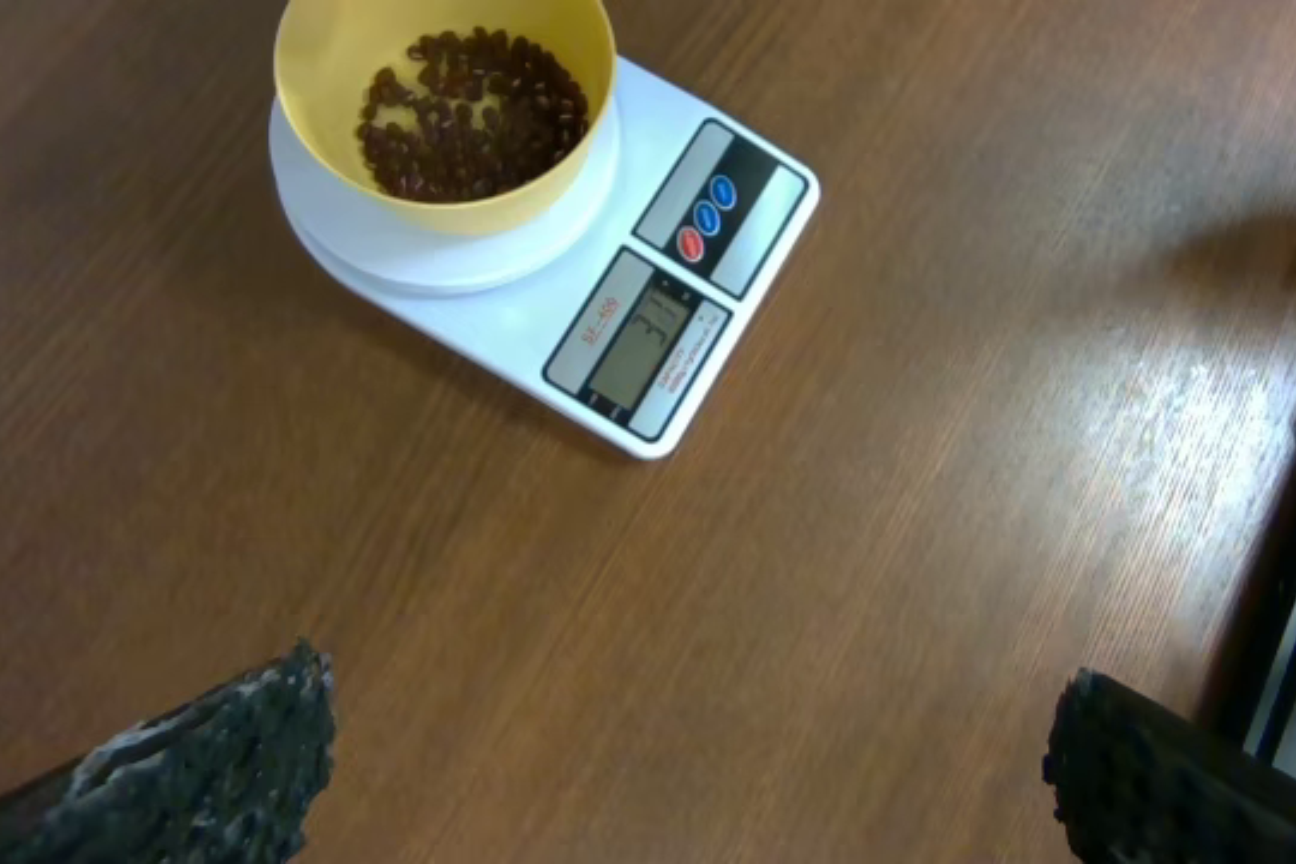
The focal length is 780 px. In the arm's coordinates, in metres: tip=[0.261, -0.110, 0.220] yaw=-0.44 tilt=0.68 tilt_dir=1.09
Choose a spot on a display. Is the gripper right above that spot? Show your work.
Display: pixel (658, 320)
Going straight down, the gripper lands at: (680, 642)
Offset right in the picture ≈ -0.012 m
Offset up in the picture ≈ 0.133 m
Picture right, in the arm's axes = (cos(yaw), sin(yaw)) = (cos(-0.44), sin(-0.44)) = (0.905, -0.426)
Picture up, in the arm's axes = (-sin(yaw), cos(yaw)) = (0.426, 0.905)
Move = offset right · picture right + offset up · picture up = -0.012 · (0.905, -0.426) + 0.133 · (0.426, 0.905) = (0.046, 0.125) m
New position = tip + move = (0.261, -0.110) + (0.046, 0.125) = (0.307, 0.015) m
Length of the move = √(0.046² + 0.125²) = 0.133 m
Lined up (within 0.02 m)? 0.133 ≥ 0.02, so no
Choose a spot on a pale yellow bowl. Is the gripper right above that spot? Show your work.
Pale yellow bowl: pixel (344, 37)
Going straight down, the gripper lands at: (680, 642)
Offset right in the picture ≈ -0.135 m
Offset up in the picture ≈ 0.225 m
Picture right, in the arm's axes = (cos(yaw), sin(yaw)) = (cos(-0.44), sin(-0.44)) = (0.905, -0.426)
Picture up, in the arm's axes = (-sin(yaw), cos(yaw)) = (0.426, 0.905)
Move = offset right · picture right + offset up · picture up = -0.135 · (0.905, -0.426) + 0.225 · (0.426, 0.905) = (-0.026, 0.261) m
New position = tip + move = (0.261, -0.110) + (-0.026, 0.261) = (0.235, 0.151) m
Length of the move = √((-0.026)² + 0.261²) = 0.262 m
Lined up (within 0.02 m)? 0.262 ≥ 0.02, so no
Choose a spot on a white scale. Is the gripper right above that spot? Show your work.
White scale: pixel (632, 277)
Going straight down, the gripper lands at: (680, 642)
Offset right in the picture ≈ -0.023 m
Offset up in the picture ≈ 0.150 m
Picture right, in the arm's axes = (cos(yaw), sin(yaw)) = (cos(-0.44), sin(-0.44)) = (0.905, -0.426)
Picture up, in the arm's axes = (-sin(yaw), cos(yaw)) = (0.426, 0.905)
Move = offset right · picture right + offset up · picture up = -0.023 · (0.905, -0.426) + 0.150 · (0.426, 0.905) = (0.043, 0.146) m
New position = tip + move = (0.261, -0.110) + (0.043, 0.146) = (0.304, 0.036) m
Length of the move = √(0.043² + 0.146²) = 0.152 m
Lined up (within 0.02 m)? 0.152 ≥ 0.02, so no
